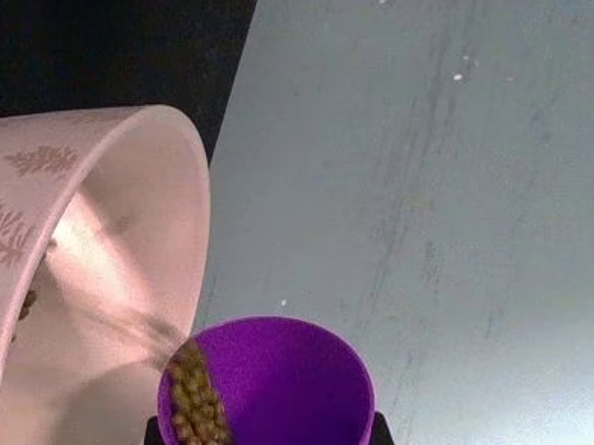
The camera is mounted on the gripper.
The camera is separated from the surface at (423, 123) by 75 centimeters.
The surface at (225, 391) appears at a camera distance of 17 centimeters.
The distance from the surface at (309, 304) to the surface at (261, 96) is 28 centimeters.
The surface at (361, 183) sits 75 centimeters from the camera.
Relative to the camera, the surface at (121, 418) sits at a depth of 22 centimeters.
